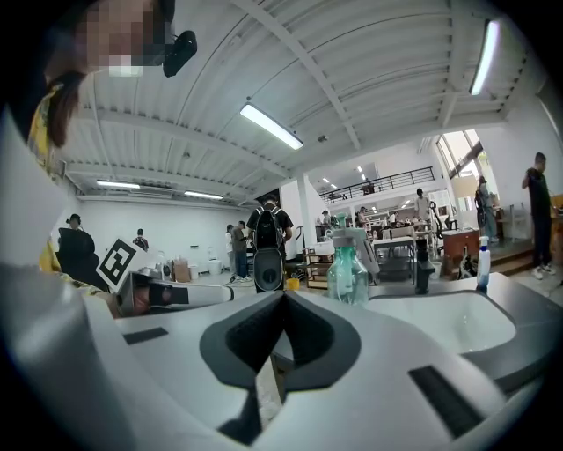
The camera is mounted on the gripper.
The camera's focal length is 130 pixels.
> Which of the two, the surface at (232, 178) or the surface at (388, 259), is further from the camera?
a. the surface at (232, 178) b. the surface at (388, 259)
a
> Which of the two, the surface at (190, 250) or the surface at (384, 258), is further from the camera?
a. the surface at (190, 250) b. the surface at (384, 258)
a
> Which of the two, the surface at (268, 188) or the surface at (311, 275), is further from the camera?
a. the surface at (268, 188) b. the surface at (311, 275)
a
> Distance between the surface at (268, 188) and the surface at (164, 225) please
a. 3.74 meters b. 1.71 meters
a
